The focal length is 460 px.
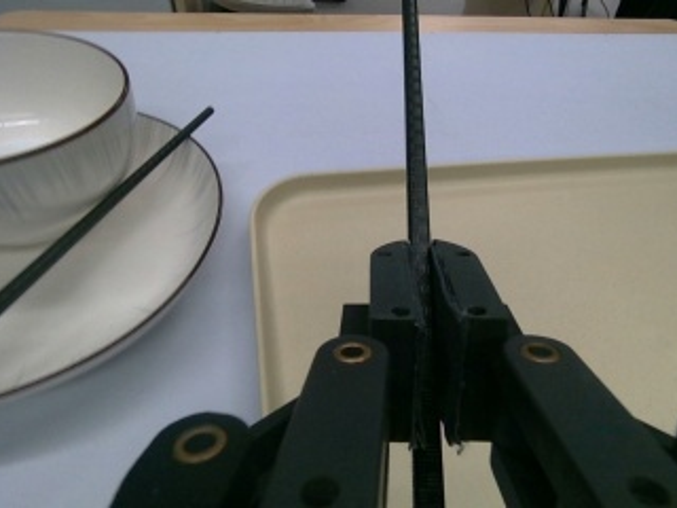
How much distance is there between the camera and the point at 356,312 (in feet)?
0.29

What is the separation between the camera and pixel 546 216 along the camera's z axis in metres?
0.26

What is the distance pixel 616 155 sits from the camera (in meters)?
0.29

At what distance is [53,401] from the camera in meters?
0.18

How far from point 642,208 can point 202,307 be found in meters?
0.27

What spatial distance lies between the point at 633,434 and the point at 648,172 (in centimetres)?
31.5

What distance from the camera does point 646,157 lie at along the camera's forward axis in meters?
0.30

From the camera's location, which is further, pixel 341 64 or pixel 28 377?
pixel 341 64

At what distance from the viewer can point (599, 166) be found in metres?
0.29

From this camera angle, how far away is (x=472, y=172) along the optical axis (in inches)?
10.92

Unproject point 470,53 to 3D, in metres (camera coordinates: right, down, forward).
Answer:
(0.121, -0.183, 0.411)

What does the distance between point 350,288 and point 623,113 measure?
0.30 meters

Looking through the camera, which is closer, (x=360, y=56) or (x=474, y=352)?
(x=474, y=352)

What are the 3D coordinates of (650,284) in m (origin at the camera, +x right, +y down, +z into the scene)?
(0.167, 0.016, 0.232)

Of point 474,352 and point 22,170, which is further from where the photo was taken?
point 22,170

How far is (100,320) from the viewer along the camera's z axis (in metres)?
0.20

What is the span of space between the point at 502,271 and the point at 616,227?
88 mm
